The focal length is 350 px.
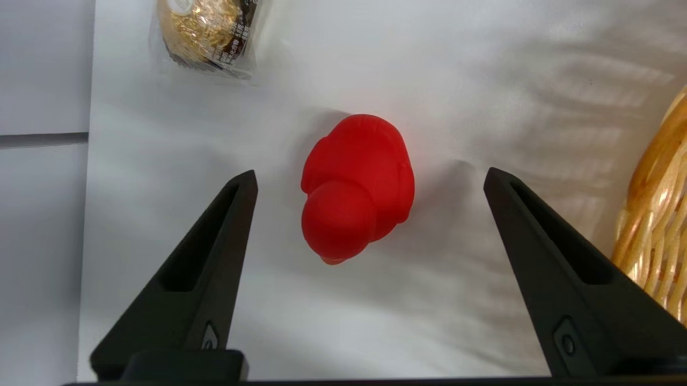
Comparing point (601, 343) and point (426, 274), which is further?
point (426, 274)

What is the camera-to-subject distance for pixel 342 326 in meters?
0.17

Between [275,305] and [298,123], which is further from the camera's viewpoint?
[275,305]

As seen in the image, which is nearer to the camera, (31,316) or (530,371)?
(530,371)

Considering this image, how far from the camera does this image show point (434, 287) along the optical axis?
0.506 ft

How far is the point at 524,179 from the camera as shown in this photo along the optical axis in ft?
0.44

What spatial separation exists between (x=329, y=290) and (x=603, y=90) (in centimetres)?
13.9

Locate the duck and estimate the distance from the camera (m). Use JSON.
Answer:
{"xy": [357, 187], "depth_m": 0.115}

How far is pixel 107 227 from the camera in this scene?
0.20 metres

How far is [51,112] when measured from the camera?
173 millimetres

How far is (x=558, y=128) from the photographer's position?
0.13 metres

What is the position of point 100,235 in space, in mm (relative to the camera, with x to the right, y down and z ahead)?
(-146, 22, 202)

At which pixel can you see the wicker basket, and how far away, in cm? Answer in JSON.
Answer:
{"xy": [657, 215], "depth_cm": 11.3}

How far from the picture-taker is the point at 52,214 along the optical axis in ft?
0.62

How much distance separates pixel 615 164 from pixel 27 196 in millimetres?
266

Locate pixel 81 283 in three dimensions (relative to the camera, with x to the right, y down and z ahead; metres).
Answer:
(-0.170, 0.055, 0.218)

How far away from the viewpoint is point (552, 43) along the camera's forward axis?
0.406ft

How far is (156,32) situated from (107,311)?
0.551 feet

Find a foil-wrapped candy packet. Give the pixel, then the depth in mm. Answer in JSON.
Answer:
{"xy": [206, 29], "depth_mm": 134}
